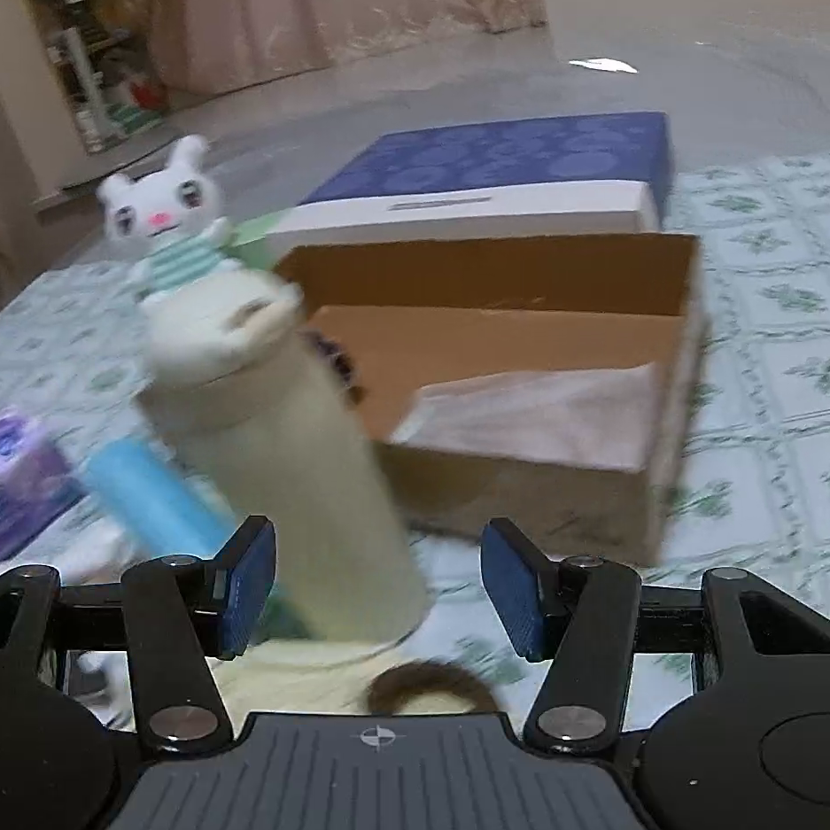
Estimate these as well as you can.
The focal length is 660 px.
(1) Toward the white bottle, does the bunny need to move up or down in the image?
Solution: Down.
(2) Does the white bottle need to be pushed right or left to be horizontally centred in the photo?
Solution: Right.
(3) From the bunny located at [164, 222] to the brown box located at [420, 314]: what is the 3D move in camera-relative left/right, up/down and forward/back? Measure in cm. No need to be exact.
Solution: Right 25 cm, then down 10 cm, then back 9 cm.
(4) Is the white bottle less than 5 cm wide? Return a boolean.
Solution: False
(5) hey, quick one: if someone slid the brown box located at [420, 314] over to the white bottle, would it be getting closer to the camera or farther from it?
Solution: Closer.
